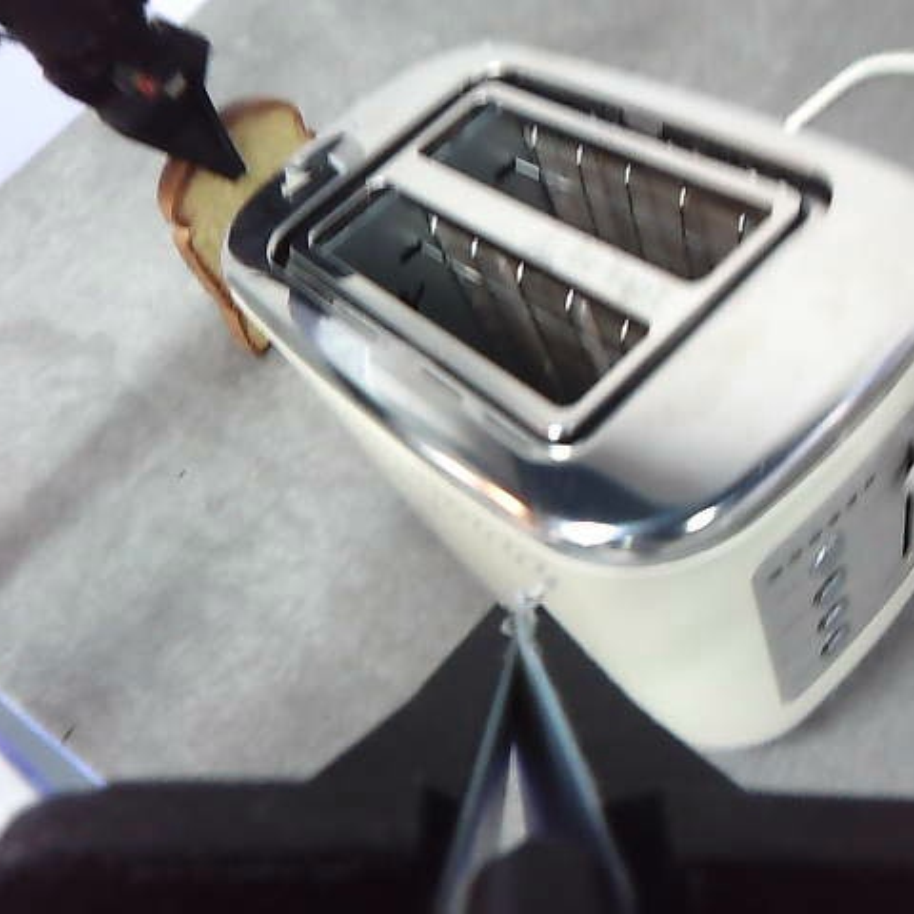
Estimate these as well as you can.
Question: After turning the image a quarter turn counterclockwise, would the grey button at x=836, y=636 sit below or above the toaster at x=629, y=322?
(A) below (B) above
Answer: (B)

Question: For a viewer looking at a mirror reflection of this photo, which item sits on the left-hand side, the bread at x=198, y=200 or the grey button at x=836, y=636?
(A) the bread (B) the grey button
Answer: (B)

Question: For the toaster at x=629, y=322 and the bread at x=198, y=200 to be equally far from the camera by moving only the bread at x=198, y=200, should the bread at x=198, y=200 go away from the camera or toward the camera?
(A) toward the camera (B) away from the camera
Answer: (A)

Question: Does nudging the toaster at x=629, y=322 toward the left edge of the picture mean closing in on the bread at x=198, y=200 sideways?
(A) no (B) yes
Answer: (B)

